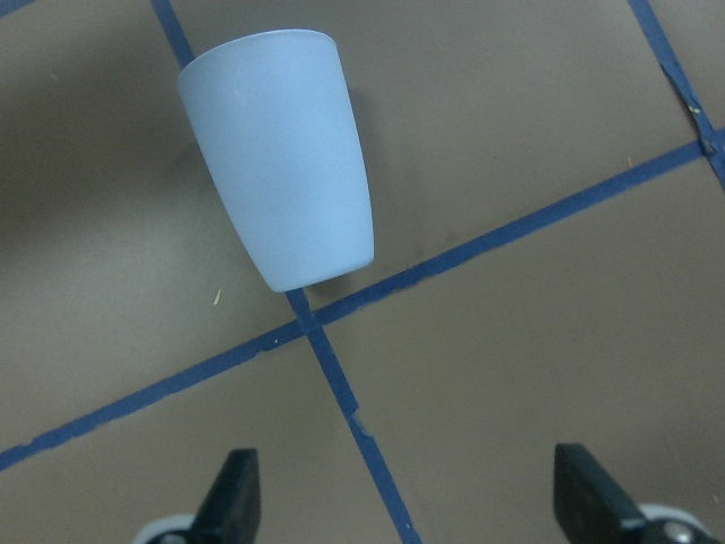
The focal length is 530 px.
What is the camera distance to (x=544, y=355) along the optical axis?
0.284 meters

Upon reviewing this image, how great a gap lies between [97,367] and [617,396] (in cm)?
28.6

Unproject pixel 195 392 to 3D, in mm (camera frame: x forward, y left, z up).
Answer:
(293, 94, -66)

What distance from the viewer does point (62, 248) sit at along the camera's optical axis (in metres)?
0.298

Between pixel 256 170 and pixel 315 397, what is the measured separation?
132mm

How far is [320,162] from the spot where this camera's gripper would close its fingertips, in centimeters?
13.1

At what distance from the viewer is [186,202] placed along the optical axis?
11.63 inches

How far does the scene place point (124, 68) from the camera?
11.77 inches

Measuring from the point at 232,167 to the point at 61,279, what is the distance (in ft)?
0.478

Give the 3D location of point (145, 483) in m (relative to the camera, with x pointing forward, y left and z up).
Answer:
(0.293, 0.122, -0.117)

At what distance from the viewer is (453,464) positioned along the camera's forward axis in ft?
0.935

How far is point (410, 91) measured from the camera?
0.291 m

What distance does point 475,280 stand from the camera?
0.940ft

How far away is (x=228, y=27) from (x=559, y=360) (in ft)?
0.854

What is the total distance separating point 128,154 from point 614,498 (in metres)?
0.287

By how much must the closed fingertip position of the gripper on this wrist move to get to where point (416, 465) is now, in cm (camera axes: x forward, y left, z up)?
(12.6, -1.6, -4.6)

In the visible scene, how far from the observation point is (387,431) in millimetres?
287

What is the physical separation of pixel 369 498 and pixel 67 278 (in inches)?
8.24

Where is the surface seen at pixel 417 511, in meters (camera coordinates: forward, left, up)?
(0.286, -0.029, -0.129)

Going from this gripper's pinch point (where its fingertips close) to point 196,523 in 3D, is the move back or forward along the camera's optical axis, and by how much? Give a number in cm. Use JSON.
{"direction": "back", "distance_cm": 4.9}

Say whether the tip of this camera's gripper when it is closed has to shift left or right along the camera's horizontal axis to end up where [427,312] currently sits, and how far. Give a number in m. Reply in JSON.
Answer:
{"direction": "right", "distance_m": 0.023}

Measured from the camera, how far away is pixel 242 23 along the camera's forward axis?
296mm
